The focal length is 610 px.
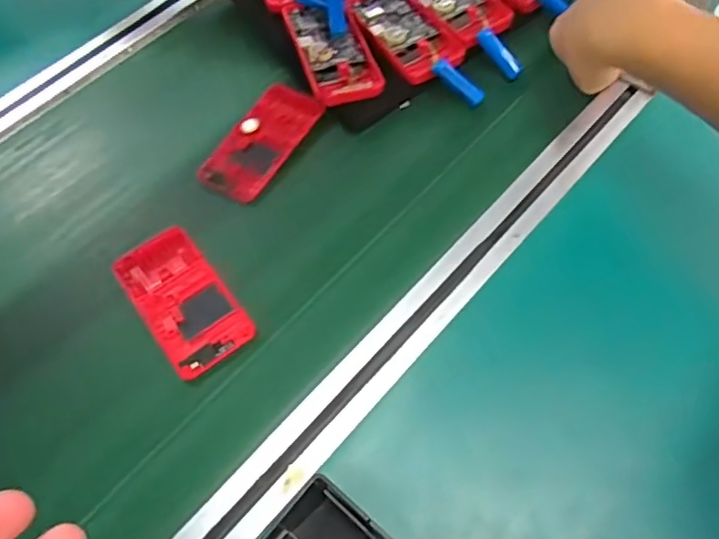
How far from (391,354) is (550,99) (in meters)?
0.28

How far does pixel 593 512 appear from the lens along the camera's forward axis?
14.88 inches

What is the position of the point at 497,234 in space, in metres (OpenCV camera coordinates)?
(0.107, -0.027, 0.471)

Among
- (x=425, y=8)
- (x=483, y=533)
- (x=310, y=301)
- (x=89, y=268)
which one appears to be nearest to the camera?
(x=483, y=533)

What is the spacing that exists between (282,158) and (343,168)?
0.181 ft

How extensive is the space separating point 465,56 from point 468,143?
9.6 cm

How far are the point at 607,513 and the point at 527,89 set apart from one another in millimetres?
354

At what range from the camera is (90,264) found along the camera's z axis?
530 millimetres

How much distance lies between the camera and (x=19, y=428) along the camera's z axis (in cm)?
48.1

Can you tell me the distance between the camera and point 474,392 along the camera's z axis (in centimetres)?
41.7

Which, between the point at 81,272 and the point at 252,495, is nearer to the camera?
the point at 252,495

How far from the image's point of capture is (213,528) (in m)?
0.38

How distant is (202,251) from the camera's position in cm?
48.5

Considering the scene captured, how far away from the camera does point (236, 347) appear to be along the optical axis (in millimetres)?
448

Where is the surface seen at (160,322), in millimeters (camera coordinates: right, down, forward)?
(-148, 40, 457)

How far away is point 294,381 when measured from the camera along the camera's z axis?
0.45m

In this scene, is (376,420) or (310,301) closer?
(376,420)

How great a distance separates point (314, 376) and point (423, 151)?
0.691 feet

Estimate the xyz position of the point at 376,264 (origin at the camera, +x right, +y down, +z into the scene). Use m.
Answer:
(0.013, -0.004, 0.473)

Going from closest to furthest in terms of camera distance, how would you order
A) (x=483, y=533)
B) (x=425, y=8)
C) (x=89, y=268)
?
(x=483, y=533) < (x=89, y=268) < (x=425, y=8)

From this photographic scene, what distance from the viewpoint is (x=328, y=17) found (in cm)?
56.6

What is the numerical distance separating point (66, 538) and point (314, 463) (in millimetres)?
219

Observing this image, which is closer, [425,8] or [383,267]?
[383,267]
